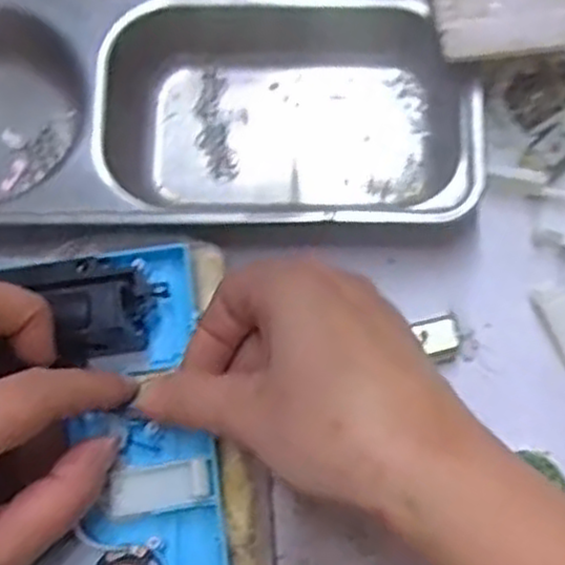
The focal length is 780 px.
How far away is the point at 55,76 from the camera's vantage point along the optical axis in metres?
0.390

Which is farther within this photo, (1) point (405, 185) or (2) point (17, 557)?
(1) point (405, 185)

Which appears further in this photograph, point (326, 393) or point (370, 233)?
point (370, 233)

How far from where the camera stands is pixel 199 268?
340 mm

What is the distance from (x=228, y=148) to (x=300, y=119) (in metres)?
0.039

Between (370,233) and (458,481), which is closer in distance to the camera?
(458,481)

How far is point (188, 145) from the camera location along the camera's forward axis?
1.262ft

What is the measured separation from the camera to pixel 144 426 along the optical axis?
0.323 m

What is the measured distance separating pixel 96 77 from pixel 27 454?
16.7 cm

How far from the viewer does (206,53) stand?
0.399 metres

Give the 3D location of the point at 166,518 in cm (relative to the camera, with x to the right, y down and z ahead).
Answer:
(-4.6, 9.4, 31.2)

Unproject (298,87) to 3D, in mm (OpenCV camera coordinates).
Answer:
(9, -97, 399)

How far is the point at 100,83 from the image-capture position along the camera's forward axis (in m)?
0.365

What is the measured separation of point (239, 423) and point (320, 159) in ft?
0.531

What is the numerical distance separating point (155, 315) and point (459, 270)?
141mm

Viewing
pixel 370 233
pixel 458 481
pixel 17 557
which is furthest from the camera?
pixel 370 233

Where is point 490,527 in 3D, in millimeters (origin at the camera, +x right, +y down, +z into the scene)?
(60, 70, 215)

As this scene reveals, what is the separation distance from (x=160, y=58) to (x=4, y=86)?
0.250 ft

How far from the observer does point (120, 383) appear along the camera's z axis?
0.985ft

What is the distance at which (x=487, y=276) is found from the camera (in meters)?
0.364

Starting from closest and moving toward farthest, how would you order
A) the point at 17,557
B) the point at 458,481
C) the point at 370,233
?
the point at 458,481 → the point at 17,557 → the point at 370,233

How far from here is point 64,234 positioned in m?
0.352

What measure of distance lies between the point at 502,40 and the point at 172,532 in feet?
0.813
